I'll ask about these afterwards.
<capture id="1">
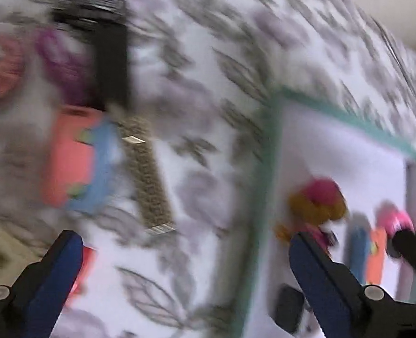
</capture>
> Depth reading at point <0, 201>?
16.6 cm.
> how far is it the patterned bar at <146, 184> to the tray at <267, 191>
8.7 cm.
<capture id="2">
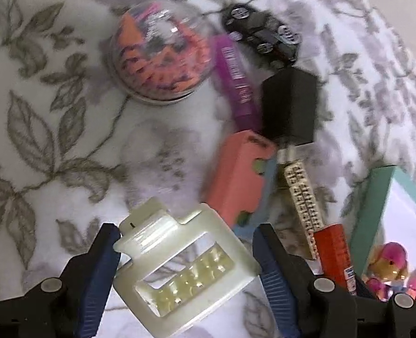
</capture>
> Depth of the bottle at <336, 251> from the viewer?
17.8 cm.
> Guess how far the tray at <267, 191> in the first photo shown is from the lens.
20.6 cm.
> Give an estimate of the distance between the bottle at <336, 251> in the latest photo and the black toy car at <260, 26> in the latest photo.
17.7 cm.
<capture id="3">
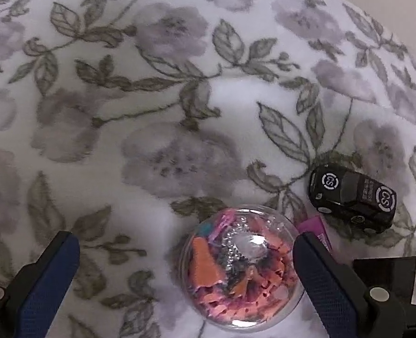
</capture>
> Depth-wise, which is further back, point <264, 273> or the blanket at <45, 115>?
The blanket at <45, 115>.
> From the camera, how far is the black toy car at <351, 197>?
17.1 cm.
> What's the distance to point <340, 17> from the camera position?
26.1 cm.
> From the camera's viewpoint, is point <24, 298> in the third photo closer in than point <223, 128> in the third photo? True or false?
True.
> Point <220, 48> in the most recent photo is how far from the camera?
22.0 cm.
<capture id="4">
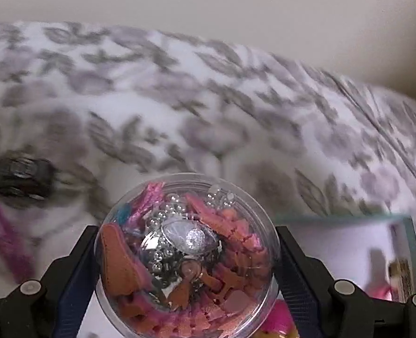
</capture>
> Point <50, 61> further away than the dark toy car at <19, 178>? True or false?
True.
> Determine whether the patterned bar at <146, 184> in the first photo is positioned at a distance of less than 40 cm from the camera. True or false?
True.
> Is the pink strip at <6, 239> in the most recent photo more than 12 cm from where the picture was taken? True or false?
True.
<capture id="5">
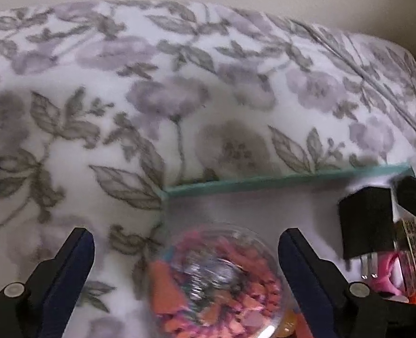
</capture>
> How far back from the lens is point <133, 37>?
27.2 cm.
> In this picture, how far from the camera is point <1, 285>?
15.6 cm.
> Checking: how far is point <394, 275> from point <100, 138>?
27.5 cm.
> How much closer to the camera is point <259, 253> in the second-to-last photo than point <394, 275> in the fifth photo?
9.5 cm.
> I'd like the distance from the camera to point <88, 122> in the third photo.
18.3 cm.
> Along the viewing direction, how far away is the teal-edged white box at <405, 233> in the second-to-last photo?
26.4 cm.
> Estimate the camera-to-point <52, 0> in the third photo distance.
21.6 cm.
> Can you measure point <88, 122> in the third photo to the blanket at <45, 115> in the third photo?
3.5 cm.
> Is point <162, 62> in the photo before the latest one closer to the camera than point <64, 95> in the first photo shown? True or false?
False.
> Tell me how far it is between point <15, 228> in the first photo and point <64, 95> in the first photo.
10.6 cm.
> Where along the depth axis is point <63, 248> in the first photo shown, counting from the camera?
9.0 cm.
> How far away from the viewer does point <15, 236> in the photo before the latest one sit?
19.9 cm.
